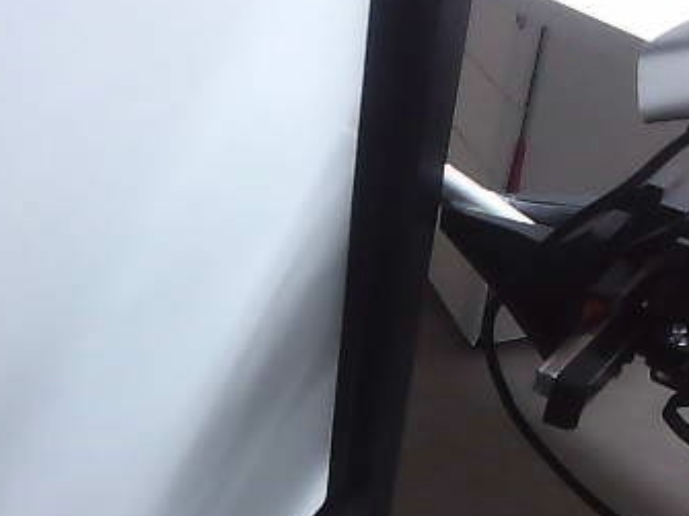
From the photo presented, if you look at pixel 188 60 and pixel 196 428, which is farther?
pixel 196 428

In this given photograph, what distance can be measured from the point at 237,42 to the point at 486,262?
13.8 centimetres

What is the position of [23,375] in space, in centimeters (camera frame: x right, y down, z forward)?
(-9.5, 3.5, 27.5)

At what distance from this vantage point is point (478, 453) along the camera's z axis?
4.591ft

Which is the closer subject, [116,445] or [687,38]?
[687,38]

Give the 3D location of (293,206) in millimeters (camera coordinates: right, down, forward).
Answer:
(-19, -19, 341)

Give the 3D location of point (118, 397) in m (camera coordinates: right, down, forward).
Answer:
(-0.076, 0.047, 0.313)

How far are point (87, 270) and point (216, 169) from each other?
53 millimetres

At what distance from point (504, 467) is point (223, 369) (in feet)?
3.607

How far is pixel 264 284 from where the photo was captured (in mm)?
349

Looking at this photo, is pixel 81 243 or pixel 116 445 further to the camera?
pixel 116 445

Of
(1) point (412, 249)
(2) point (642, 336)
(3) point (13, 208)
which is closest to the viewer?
(3) point (13, 208)

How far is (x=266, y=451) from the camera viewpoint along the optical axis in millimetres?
406

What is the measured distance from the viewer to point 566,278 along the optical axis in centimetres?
34.3

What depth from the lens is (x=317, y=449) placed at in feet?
1.457

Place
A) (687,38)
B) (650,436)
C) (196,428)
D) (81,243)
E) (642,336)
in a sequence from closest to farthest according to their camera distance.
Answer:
(81,243) < (687,38) < (642,336) < (196,428) < (650,436)

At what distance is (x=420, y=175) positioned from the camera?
363mm

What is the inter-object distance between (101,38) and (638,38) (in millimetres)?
624

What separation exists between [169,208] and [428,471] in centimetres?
114.3

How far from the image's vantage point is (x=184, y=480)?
0.366 m

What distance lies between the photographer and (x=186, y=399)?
34.3 cm

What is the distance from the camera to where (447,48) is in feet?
1.099

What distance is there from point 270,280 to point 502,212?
0.096 metres
